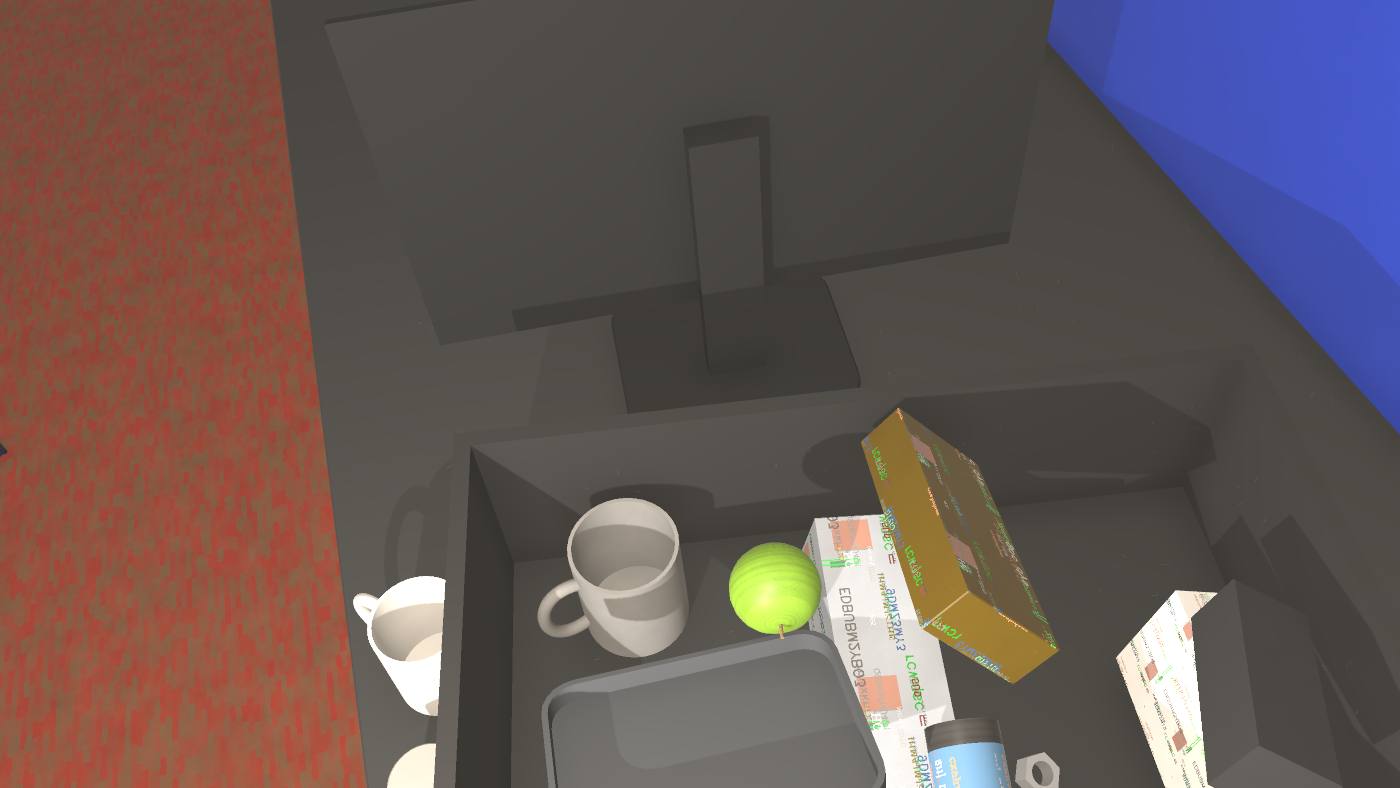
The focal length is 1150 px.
Prompt: Taking the nut at <1045, 768> as the reference, how far behind it is the mug at <621, 562> in depth (inches)? A rough figure will do. Just the number.
Response: 6

Prompt: the camera and the box at <956, 550> more than 14 inches apart?
Response: Yes

Prompt: Find the depth of the point at <1375, 474>. I need it in inches. A rough figure will do. Just the number.
Response: 39

Prompt: Of the point at <37, 546> and the point at <603, 666>, which lies nearer to the camera?
Response: point at <603, 666>

Prompt: does the point at <794, 293> sit closer to the lens than the point at <486, 483> does
Response: No

Prompt: I'd like the distance from the camera to the point at <1059, 272>. I need it in inches. A rough figure will do. Just the number.
Response: 46

